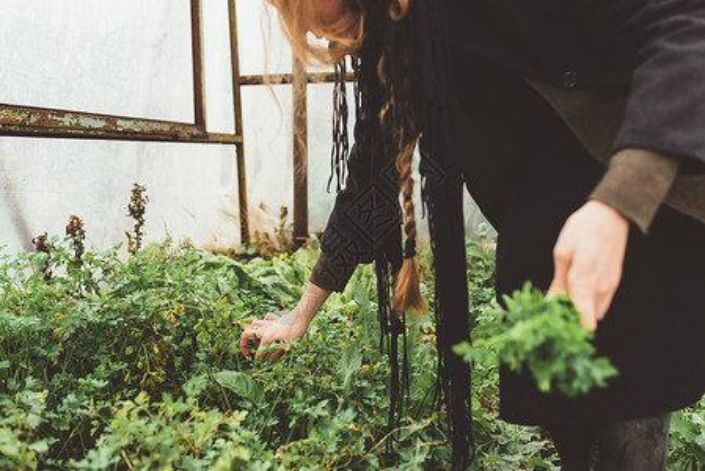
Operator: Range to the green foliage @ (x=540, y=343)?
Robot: 113.5 cm
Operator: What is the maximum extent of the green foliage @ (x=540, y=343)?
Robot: 20.0 cm
